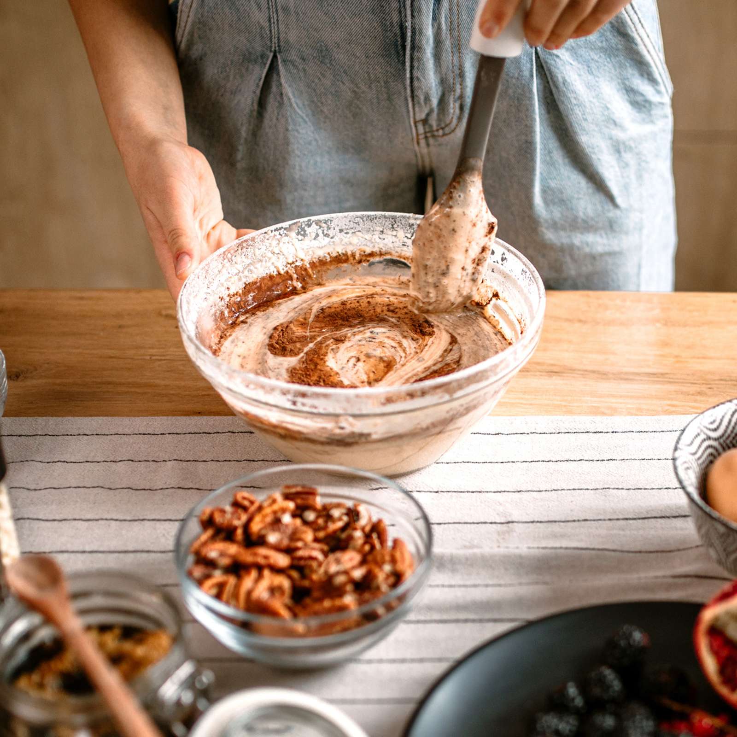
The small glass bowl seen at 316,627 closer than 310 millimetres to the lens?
nope
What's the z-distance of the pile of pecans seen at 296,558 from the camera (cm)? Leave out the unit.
64.9
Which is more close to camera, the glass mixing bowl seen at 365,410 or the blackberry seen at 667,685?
blackberry
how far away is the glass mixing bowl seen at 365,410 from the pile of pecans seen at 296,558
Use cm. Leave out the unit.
10.0
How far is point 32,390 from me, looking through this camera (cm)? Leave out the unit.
88.0
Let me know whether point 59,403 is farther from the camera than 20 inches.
yep
